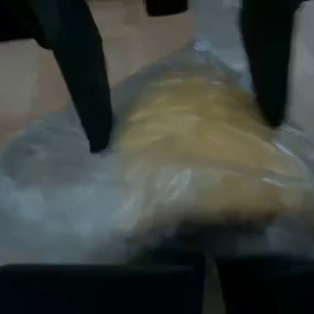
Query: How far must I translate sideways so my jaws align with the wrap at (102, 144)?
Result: 4.6 cm to the left
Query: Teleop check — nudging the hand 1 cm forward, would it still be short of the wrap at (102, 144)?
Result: Yes
